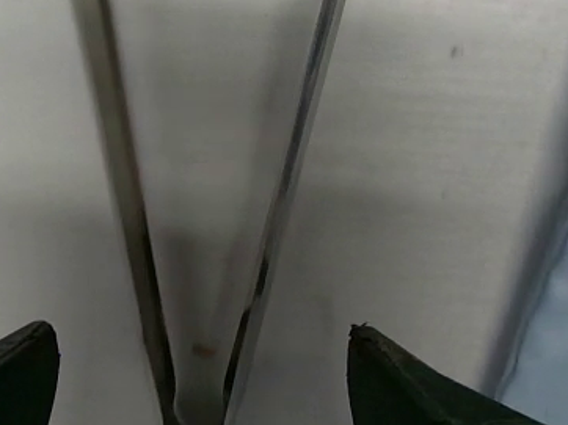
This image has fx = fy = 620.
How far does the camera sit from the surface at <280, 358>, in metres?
I'd estimate 0.172 m.
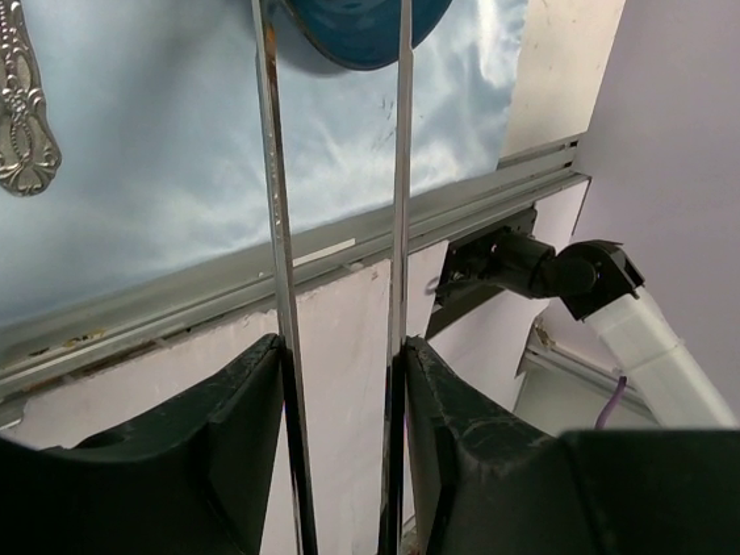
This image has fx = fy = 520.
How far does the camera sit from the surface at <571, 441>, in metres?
I'd estimate 0.036 m.
